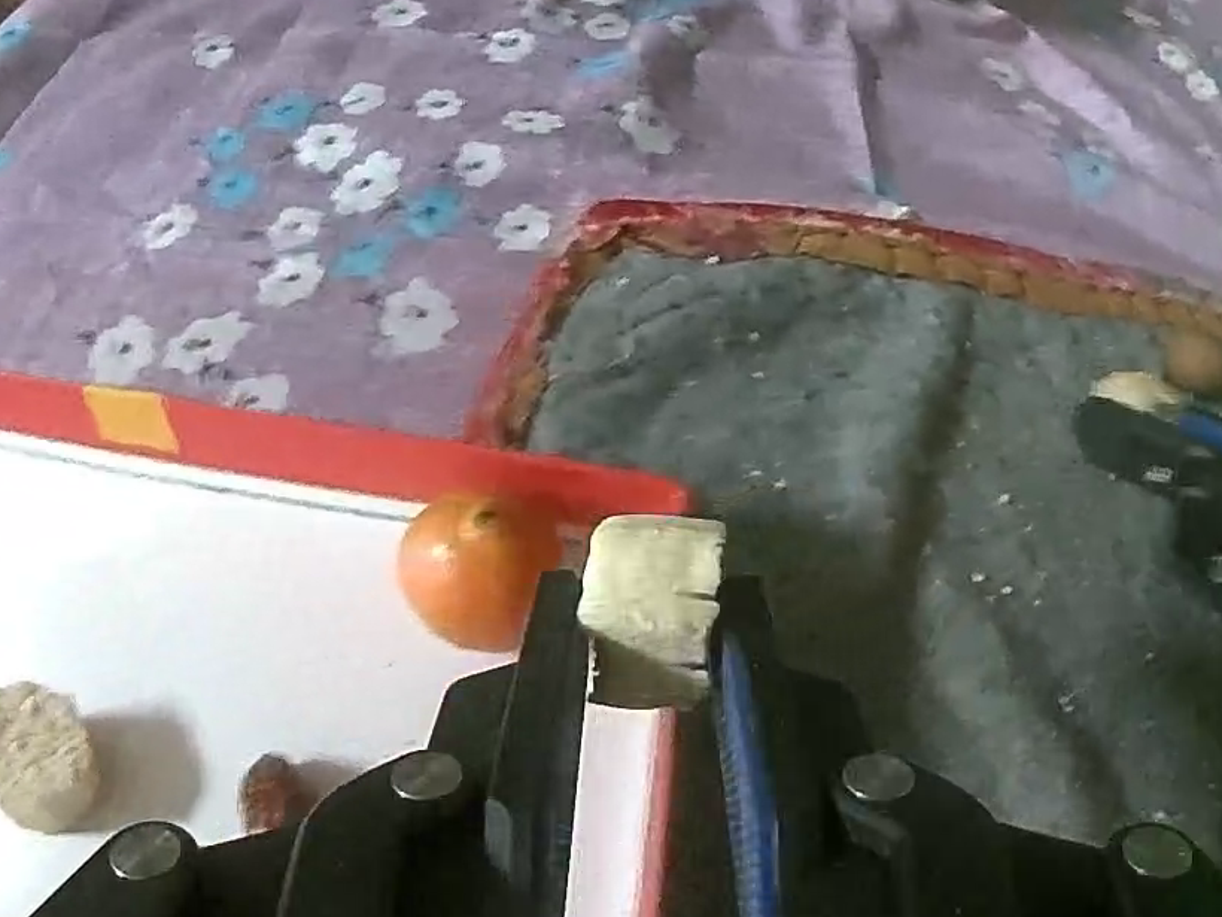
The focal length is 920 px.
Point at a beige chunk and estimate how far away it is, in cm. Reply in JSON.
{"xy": [38, 753], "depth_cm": 14.5}
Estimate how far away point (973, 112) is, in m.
0.34
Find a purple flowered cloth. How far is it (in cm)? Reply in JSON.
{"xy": [388, 72], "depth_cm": 32.5}
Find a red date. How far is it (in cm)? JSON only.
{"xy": [276, 791], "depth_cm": 15.3}
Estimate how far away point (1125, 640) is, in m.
0.21
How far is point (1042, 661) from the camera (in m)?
0.20
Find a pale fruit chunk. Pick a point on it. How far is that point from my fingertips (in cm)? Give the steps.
Where the fingertips would meet: pixel (640, 626), depth ≈ 13.1 cm
Pale fruit chunk: pixel (656, 601), depth ≈ 10.7 cm
Ahead = object depth - fingertip depth = 10.7 - 13.1 = -2.4 cm
Right of the fingertips ≈ 0.2 cm
Down from the fingertips ≈ -0.9 cm
Straight-line distance = √(ahead² + right² + down²) = √((-2.4)² + 0.2² + (-0.9)²) = 2.6 cm
